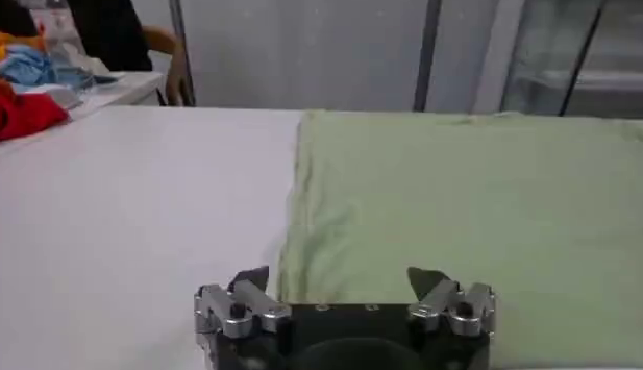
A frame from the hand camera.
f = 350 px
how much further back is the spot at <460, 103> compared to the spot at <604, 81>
The spot at <460, 103> is farther by 69.8cm.
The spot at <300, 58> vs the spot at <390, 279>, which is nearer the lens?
Going with the spot at <390, 279>.
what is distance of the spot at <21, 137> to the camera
It's 50.0cm away.
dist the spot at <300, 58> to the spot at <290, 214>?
~157.5cm
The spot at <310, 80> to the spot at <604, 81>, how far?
Estimated: 122.2cm.
